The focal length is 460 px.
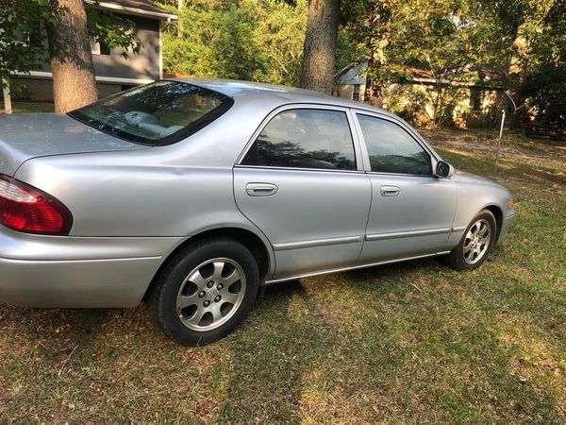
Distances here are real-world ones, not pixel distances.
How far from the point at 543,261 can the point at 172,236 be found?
4412mm

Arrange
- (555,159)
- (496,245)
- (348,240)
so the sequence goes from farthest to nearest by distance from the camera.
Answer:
1. (555,159)
2. (496,245)
3. (348,240)

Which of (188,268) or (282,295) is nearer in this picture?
(188,268)

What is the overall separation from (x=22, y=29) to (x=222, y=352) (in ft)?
15.1

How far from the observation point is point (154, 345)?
9.50 ft

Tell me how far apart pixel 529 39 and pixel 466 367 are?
57.5 ft

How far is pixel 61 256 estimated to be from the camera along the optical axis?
230cm

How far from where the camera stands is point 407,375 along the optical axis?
291 centimetres

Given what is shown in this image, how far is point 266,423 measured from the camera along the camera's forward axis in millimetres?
2406

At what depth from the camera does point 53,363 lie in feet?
8.67

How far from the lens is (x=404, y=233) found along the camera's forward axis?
388 centimetres

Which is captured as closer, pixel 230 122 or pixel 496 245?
pixel 230 122

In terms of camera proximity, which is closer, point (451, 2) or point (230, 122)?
point (230, 122)

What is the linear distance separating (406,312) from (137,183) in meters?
2.36

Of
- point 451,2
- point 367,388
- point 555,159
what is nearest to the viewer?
point 367,388

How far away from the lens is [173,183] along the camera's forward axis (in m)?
2.55

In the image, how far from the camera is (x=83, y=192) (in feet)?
7.55

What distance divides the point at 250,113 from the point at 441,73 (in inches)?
827

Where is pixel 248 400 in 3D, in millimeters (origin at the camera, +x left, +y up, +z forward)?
(188, -1027, 2537)

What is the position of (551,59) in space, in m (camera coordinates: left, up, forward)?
(-12.64, 7.18, 21.89)

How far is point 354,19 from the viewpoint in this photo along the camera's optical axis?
33.1ft

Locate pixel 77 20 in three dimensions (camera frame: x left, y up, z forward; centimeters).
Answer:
(242, 226, 547)

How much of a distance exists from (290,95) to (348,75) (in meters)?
26.0
